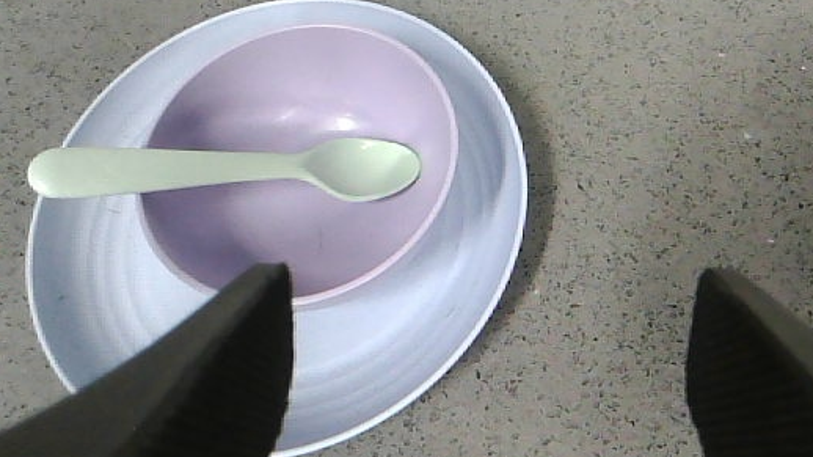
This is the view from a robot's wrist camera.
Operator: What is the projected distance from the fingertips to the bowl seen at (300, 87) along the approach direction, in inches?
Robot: 10.5 inches
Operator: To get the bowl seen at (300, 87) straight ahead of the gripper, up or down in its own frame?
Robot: Down
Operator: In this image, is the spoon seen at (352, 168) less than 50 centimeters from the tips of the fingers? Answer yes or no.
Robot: Yes
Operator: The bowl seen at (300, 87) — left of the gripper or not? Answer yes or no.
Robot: Yes
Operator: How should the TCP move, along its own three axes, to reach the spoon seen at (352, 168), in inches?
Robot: 2.6 inches to the left, then 3.0 inches down, then 9.1 inches forward
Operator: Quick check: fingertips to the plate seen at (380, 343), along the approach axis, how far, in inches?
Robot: 7.0 inches
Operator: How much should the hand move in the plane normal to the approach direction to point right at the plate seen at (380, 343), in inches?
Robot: 1.9 inches to the left, then 5.3 inches down
